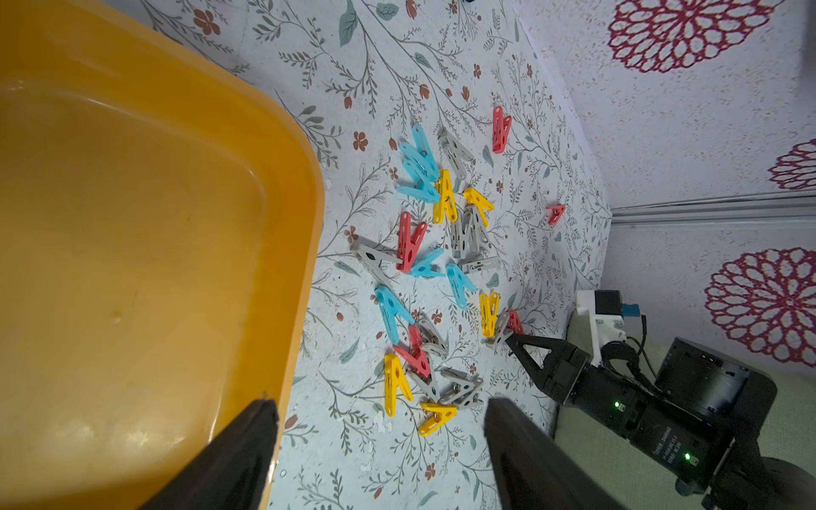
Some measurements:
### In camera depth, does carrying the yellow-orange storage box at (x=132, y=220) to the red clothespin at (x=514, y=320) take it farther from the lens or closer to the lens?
farther

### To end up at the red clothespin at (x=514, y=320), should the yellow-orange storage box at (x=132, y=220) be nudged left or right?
right

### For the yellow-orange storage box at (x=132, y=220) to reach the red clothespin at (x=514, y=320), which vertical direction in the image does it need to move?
down

